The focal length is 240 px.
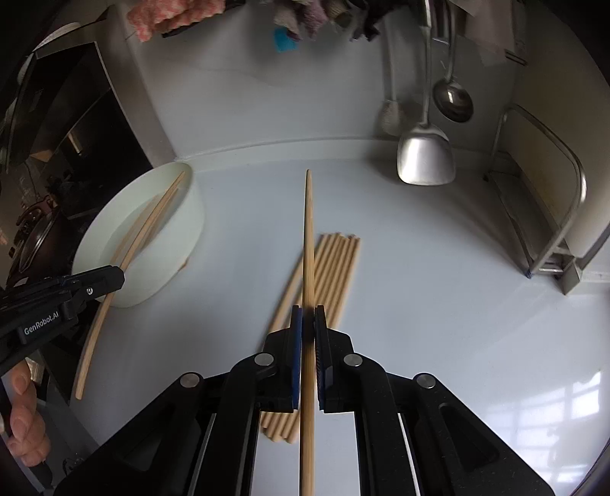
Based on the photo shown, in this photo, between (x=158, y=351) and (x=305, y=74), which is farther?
(x=305, y=74)

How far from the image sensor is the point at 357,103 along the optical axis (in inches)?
12.63

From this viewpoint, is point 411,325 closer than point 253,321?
Yes

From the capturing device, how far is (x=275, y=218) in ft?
1.090

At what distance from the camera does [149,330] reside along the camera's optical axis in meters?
0.252

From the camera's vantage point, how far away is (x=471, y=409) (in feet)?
0.469

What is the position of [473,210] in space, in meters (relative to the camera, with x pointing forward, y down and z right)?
(0.281, -0.074, 0.253)

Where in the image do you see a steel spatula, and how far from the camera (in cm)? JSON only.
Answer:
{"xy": [425, 158], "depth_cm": 28.6}

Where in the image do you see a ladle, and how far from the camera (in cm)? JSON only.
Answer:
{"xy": [453, 101], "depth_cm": 21.7}

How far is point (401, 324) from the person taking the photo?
21.3cm

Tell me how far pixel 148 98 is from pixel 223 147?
0.227 metres

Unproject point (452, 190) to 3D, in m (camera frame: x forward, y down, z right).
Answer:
(0.313, -0.111, 0.237)

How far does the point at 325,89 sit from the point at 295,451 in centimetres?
47.5

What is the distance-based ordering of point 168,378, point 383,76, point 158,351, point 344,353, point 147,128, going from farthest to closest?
1. point 147,128
2. point 383,76
3. point 158,351
4. point 168,378
5. point 344,353

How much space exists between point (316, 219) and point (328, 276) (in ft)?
0.318

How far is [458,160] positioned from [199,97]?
0.504 meters

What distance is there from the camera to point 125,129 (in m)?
0.317

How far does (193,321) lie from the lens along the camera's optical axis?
0.252 meters

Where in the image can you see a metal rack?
(549, 214)

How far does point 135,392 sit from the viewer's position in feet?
0.650
